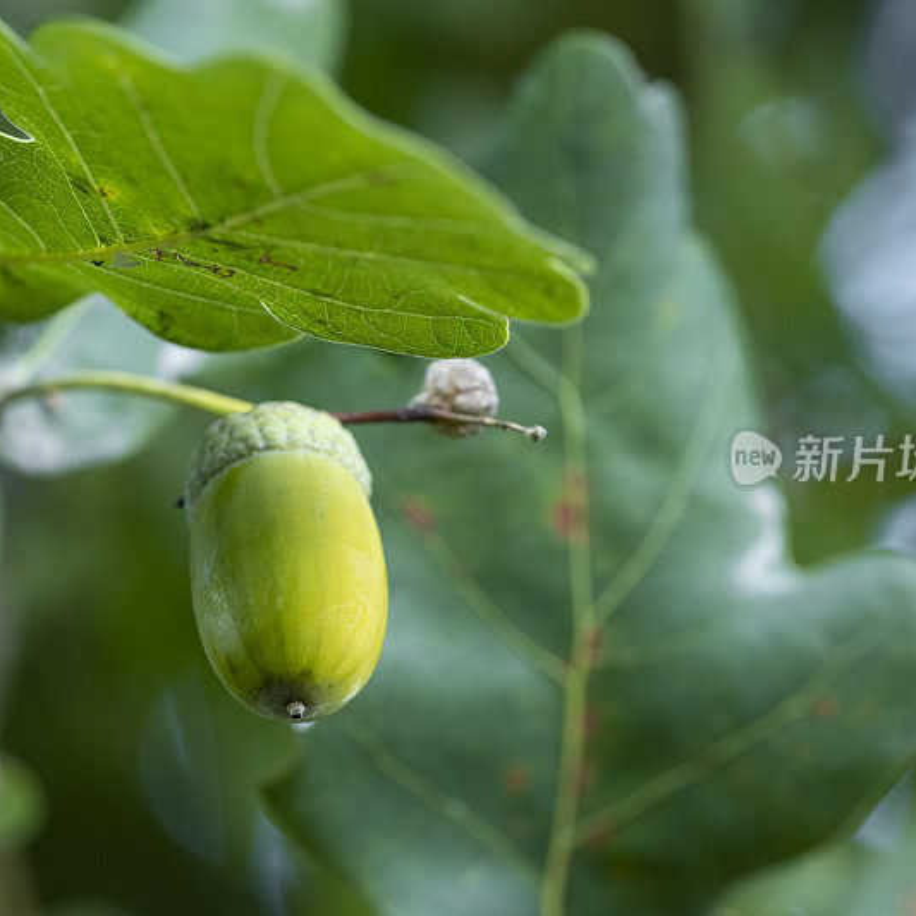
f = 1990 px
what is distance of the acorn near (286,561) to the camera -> about 0.158 m
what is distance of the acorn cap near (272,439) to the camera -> about 0.166 m
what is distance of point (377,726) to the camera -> about 0.222 m
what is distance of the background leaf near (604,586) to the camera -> about 0.226 m
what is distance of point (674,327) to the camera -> about 0.228 m
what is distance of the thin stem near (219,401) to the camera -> about 0.174 m
